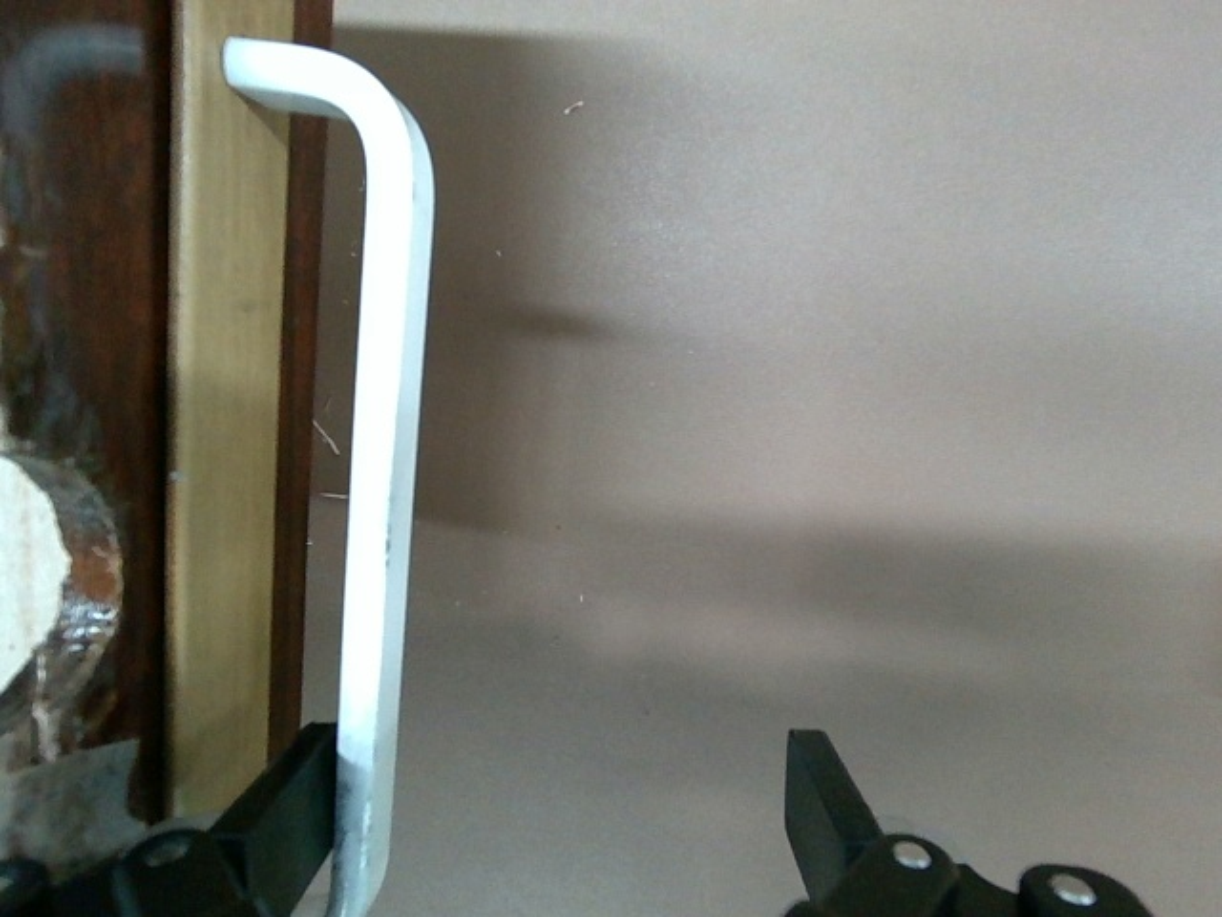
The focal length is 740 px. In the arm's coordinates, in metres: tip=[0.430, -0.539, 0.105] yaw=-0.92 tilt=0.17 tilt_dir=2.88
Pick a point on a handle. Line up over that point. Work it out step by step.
Handle: pixel (291, 77)
Where the gripper would land: (630, 576)
Offset right in the image ≈ -0.035 m
Offset up in the image ≈ 0.132 m
Image right, in the arm's axes = (cos(yaw), sin(yaw)) = (cos(-0.92), sin(-0.92)) = (0.606, -0.796)
Image up, in the arm's axes = (-sin(yaw), cos(yaw)) = (0.796, 0.606)
Move = offset right × image right + offset up × image up = -0.035 × (0.606, -0.796) + 0.132 × (0.796, 0.606) = (0.084, 0.108) m
Target = tip + move = (0.430, -0.539) + (0.084, 0.108) = (0.514, -0.431) m
Distance to move = √(0.084² + 0.108²) = 0.137 m
Already lined up (within 0.02 m)? 0.137 ≥ 0.02, so no
